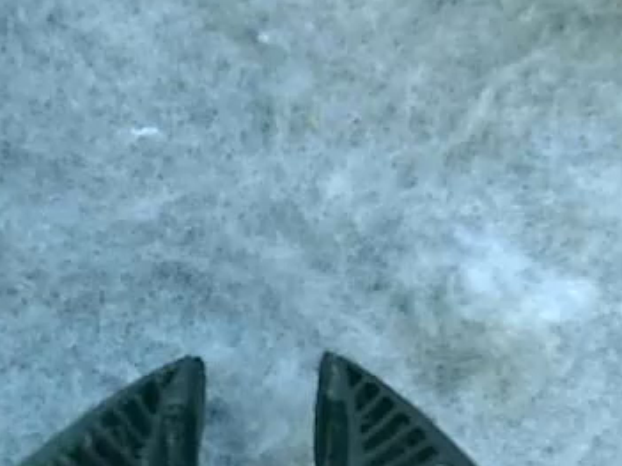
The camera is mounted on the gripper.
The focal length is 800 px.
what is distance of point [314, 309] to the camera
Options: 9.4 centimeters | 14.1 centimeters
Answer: 14.1 centimeters
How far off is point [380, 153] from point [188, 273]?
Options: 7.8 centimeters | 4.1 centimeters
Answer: 4.1 centimeters
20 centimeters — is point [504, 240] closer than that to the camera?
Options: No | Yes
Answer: Yes
